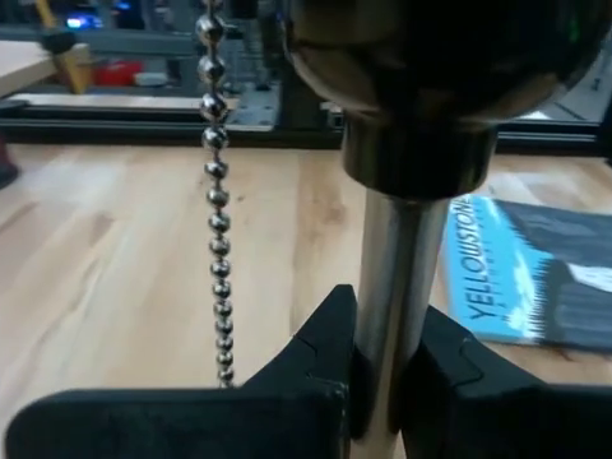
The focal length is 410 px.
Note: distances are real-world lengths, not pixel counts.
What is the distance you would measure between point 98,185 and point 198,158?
93 mm

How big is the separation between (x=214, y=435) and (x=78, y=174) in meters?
0.415

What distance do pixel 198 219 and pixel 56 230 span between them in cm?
10.1

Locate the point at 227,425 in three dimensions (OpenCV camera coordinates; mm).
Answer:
(-7, 17, 36)

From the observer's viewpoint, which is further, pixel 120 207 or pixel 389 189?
pixel 120 207

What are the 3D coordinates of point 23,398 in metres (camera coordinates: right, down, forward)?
(-0.135, 0.081, 0.207)

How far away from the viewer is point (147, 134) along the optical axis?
0.446 m

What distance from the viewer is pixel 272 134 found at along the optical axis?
0.444 metres

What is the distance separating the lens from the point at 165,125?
1.468 feet

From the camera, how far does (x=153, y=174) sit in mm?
395

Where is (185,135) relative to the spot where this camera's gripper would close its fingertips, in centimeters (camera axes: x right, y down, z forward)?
(-14.4, -11.8, 33.5)

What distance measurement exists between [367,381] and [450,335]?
0.056 ft

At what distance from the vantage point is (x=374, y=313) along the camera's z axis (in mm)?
68

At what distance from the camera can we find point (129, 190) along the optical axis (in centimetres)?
37.0

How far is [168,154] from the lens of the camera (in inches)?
16.89

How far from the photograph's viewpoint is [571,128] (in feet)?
1.460

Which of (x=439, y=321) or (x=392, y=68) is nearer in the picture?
(x=392, y=68)

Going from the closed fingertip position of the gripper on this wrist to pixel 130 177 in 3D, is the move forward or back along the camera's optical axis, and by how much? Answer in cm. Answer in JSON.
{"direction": "forward", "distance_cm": 27.9}

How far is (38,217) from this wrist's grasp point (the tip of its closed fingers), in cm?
31.8

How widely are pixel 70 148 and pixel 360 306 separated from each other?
456 millimetres

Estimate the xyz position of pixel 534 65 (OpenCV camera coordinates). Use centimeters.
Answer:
(2.7, -1.9, 4.6)

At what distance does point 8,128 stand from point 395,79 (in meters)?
0.520

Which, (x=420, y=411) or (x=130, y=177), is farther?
(x=130, y=177)

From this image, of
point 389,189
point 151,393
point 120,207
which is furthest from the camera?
point 120,207

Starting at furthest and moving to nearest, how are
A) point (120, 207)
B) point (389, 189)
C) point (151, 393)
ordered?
point (120, 207) → point (389, 189) → point (151, 393)

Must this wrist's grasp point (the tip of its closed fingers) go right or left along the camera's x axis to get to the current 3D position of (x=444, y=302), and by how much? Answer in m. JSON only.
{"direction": "right", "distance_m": 0.068}

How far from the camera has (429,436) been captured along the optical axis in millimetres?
68
